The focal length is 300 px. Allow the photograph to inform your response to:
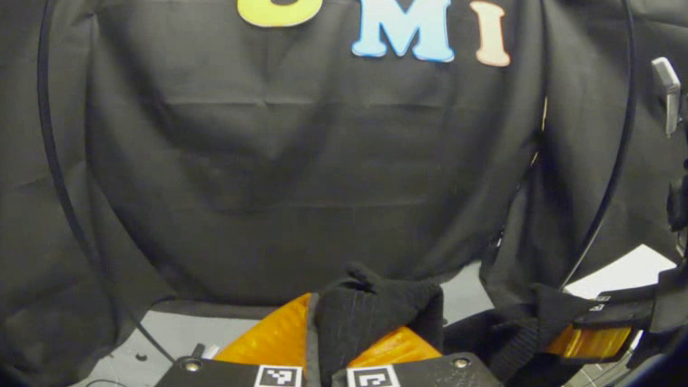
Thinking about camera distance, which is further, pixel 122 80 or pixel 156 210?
pixel 156 210

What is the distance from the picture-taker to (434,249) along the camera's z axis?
1186 mm

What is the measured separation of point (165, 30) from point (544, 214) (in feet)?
5.42

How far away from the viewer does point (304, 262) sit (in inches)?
41.98

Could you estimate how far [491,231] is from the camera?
1189 millimetres

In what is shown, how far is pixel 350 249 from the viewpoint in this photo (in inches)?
42.10

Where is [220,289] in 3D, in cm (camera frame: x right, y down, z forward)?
(-49.8, 47.1, 107.4)

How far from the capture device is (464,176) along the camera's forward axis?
102.8 cm

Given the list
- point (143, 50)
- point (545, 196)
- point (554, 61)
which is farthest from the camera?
point (545, 196)

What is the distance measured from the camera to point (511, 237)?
1.22m

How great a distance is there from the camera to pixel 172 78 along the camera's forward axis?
2.191ft

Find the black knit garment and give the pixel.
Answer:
[370, 313]

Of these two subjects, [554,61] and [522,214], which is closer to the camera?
[554,61]

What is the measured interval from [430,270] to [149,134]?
1.26 m

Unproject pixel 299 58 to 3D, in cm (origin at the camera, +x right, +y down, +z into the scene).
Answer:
(-12.2, -42.6, 72.6)

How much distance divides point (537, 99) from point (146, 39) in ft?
4.60

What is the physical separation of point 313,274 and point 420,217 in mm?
481

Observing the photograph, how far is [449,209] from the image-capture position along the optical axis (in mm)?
1082
